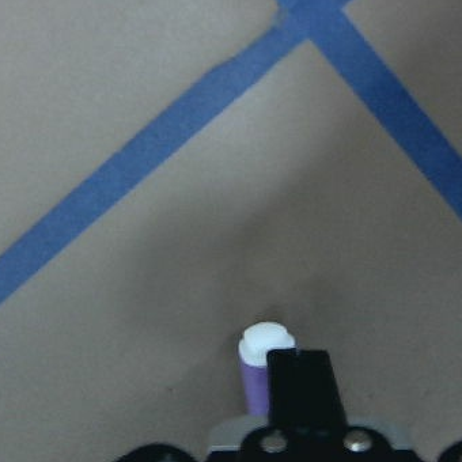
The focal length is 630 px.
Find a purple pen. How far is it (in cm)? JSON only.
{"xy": [267, 336], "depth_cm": 17.1}
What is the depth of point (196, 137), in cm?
16.1
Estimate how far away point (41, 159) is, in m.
0.164
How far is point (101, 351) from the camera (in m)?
0.180
